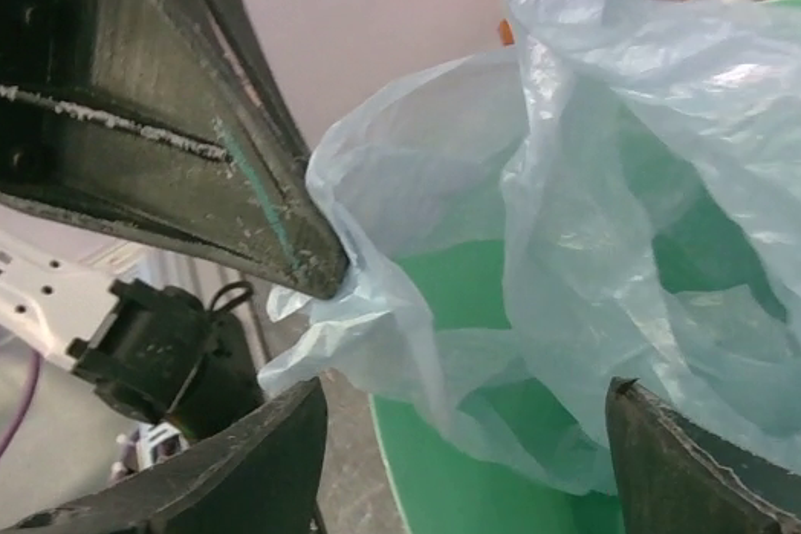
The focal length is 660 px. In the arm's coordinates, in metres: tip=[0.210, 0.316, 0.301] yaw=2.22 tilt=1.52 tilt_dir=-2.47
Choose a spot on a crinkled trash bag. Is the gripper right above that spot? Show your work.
Crinkled trash bag: at (792, 250)
Where the gripper would land: (465, 394)
Offset right in the picture ≈ 0.076 m
Offset up in the picture ≈ 0.022 m
Picture right, in the arm's axes = (cos(yaw), sin(yaw)) = (cos(2.22), sin(2.22)) = (-0.605, 0.797)
Picture up, in the arm's axes = (-sin(yaw), cos(yaw)) = (-0.797, -0.605)
Move = offset right × picture right + offset up × picture up = 0.076 × (-0.605, 0.797) + 0.022 × (-0.797, -0.605) = (-0.064, 0.047) m
Goal = tip + move = (0.210, 0.316) + (-0.064, 0.047) = (0.146, 0.363) m
Length of the move = √((-0.064)² + 0.047²) = 0.079 m
Lined up (within 0.02 m)? 0.079 ≥ 0.02, so no
